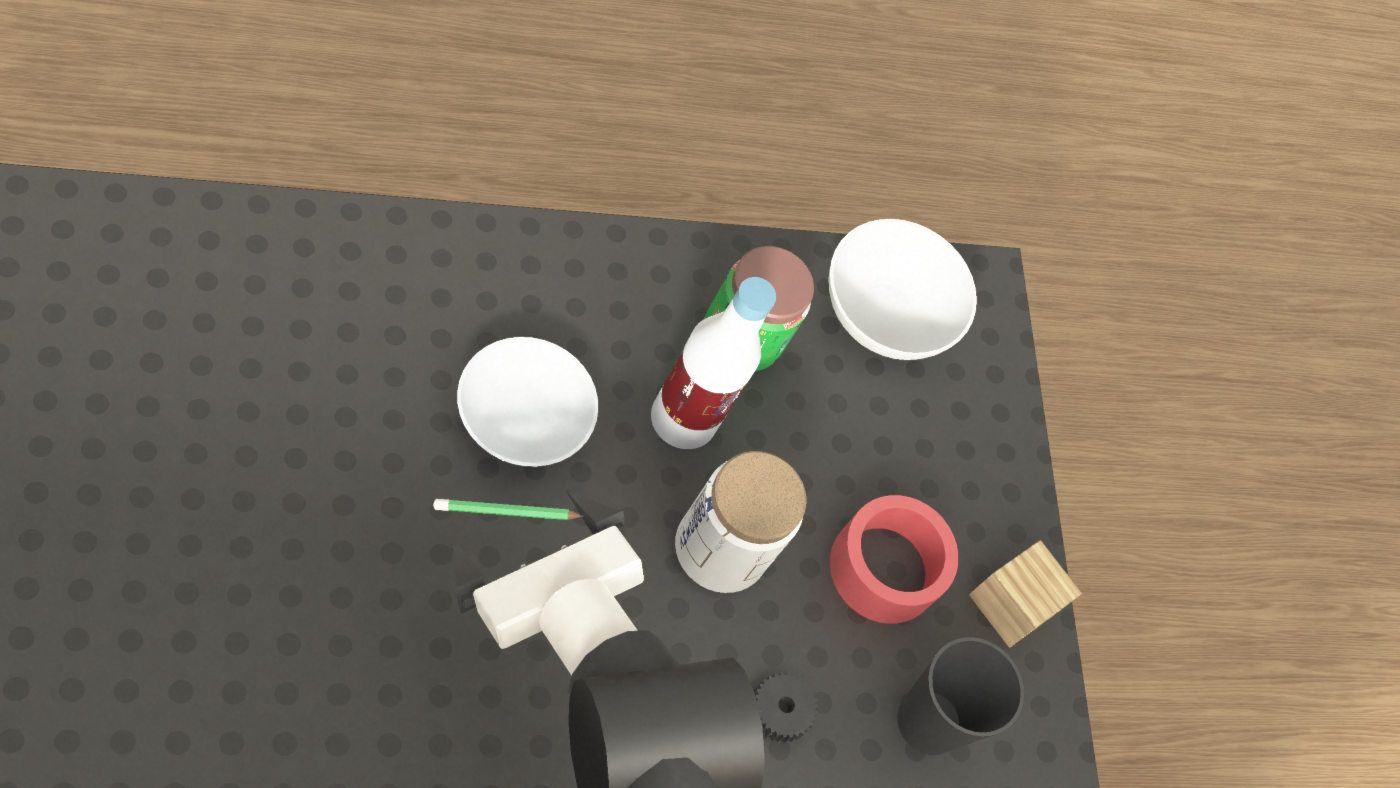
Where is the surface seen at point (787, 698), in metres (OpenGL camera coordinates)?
(0.072, -0.250, -1.541)

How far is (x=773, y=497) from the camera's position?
149.0 centimetres

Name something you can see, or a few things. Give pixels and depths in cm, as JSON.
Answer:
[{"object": "bowl", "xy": [901, 289], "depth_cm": 175.4}, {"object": "cube", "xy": [1025, 593], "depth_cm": 158.9}]

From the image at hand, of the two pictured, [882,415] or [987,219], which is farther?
[987,219]

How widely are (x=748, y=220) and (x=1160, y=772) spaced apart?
2.905 feet

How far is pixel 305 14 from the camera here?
247.5 centimetres

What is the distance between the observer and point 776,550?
59.09 inches

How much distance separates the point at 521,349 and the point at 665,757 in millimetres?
486

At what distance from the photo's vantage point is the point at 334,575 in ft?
4.93

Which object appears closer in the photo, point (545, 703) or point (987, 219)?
point (545, 703)

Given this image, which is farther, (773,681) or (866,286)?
(866,286)

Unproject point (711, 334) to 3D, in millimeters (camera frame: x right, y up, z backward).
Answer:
(9, 47, -1492)

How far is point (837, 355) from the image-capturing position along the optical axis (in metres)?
1.71

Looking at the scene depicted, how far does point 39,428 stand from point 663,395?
50.6 cm

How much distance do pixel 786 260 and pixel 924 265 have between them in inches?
7.63

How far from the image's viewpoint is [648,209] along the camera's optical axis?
2.48 metres

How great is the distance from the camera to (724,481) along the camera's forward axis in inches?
58.45

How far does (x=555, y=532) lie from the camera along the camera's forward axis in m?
1.57
